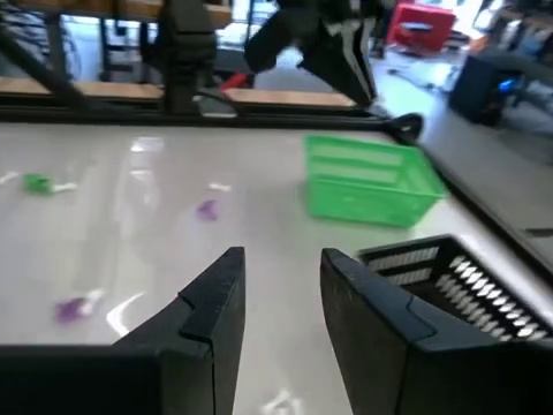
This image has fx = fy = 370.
In camera coordinates, the point at (333, 54) has a depth of 346 millimeters.
The estimated depth of the point at (154, 96) from the camera is 614 millimeters.
Of the point at (396, 366) and the point at (318, 168), the lower depth value goes to the point at (396, 366).
In the real scene, the point at (333, 54) and the point at (510, 37) are separated by 4040 millimeters, point to point.
Depth-wise, the point at (58, 89) exceeds the point at (546, 273) by 86 millimeters.
The depth at the point at (510, 37) is 3502 millimeters.
distance from the point at (318, 168) to the point at (396, 366) is roughly 442 millimeters
